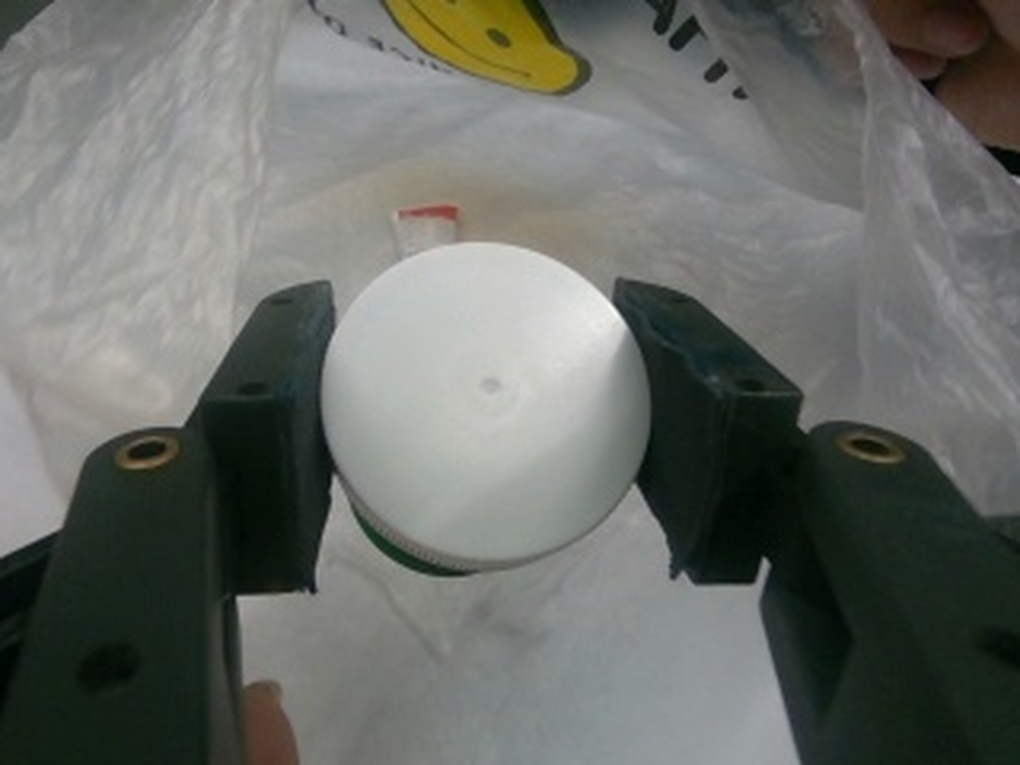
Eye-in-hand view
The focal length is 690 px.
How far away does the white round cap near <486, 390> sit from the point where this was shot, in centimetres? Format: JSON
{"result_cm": 8.9}
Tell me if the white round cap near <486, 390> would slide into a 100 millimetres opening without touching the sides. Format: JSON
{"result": true}
